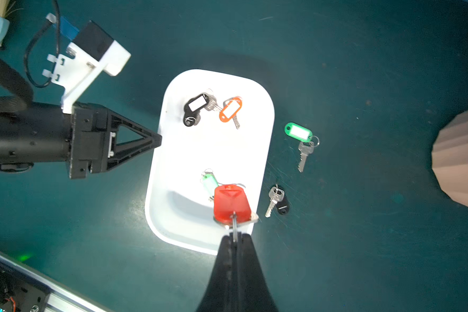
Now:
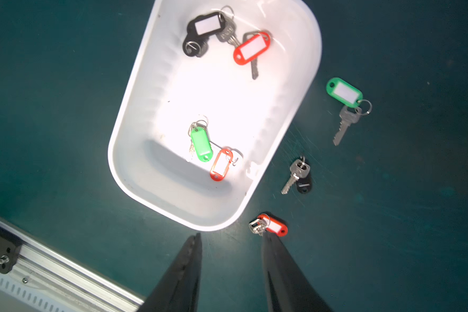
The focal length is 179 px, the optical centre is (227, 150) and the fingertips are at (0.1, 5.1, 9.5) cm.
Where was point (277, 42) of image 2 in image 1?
[247, 103]
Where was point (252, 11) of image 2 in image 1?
[224, 88]
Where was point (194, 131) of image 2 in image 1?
[204, 178]
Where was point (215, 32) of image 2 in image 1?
[203, 106]
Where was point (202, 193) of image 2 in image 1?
[213, 226]
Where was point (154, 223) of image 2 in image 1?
[163, 258]
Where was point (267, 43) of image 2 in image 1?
[240, 103]
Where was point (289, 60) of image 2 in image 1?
[257, 112]
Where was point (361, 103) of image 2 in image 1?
[312, 138]
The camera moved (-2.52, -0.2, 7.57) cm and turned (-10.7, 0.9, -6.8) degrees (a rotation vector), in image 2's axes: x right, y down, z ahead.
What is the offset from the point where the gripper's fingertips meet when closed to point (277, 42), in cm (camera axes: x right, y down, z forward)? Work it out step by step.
Match in image 1: (247, 103)
Lens distortion: small, but non-square pixels can throw off triangulation
Depth ≈ 22.0 cm
Right of the camera ≈ 6.2 cm
Down from the camera ≈ -12.4 cm
From the fingertips = (right, down, depth) − fingertips = (6.2, -12.4, 22.0) − (0.1, 5.1, 9.5) = (6.1, -17.5, 12.5) cm
Would closing now pinch that exact spot? no
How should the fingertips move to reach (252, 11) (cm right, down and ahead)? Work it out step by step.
Match in image 1: (224, 88)
Lens distortion: small
Corrected for the turn = (224, 88) rotated by (10.7, -0.9, 6.8) degrees = (231, 47)
Parallax in y = 47 − 11 = 36 px
Pixels from centre = 47 − 150 = -103 px
Depth = (focal length × move down − pixels from centre × move ahead) / parallax = (179 × (-0.2) − (-103) × 7.57) / 36 = (-35.8 − (-779.71)) / 36 = 743.91 / 36 = 20.7 cm
Right of the camera ≈ 2.9 cm
Down from the camera ≈ -15.0 cm
From the fingertips = (right, down, depth) − fingertips = (2.9, -15.0, 20.7) − (0.1, 5.1, 9.5) = (2.8, -20.1, 11.2) cm
Would closing now pinch that exact spot? no
